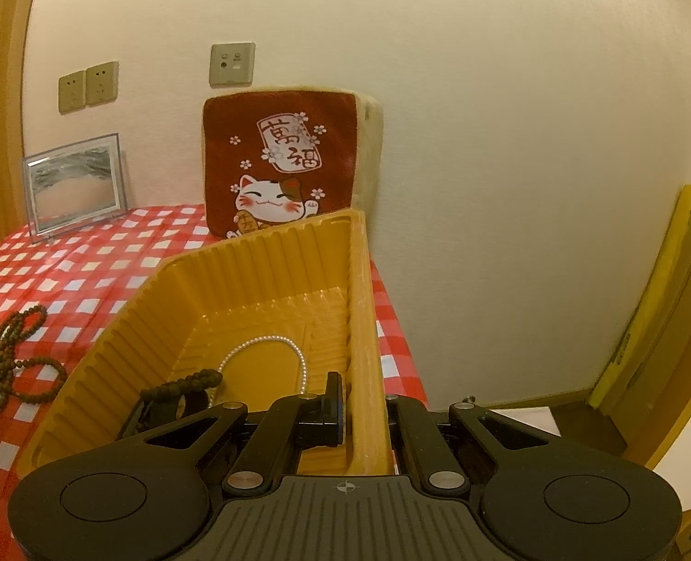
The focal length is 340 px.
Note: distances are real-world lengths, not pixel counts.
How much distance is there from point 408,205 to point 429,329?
35.8 centimetres

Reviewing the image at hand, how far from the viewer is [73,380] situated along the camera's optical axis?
146 millimetres

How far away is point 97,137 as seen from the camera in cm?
49.9

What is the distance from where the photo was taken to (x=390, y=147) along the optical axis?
655 mm

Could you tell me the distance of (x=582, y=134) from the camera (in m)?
0.654

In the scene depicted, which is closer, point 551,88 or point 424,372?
point 551,88

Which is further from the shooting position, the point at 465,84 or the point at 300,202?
the point at 465,84

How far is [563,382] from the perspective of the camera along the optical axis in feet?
3.716

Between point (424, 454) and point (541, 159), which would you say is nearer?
point (424, 454)

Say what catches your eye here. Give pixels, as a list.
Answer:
- dark bead bracelet [186, 385]
- white pearl necklace [273, 349]

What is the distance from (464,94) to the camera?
0.604 meters

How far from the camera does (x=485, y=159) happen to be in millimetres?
681

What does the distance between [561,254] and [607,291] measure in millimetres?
325

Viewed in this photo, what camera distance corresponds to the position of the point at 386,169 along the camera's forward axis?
677 millimetres

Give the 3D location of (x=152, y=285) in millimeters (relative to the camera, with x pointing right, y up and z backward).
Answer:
(-155, -2, -245)

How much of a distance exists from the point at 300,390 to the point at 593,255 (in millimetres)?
1022

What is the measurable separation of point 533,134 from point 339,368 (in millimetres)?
741

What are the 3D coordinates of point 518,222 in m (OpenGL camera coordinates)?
(0.428, 0.148, -0.767)
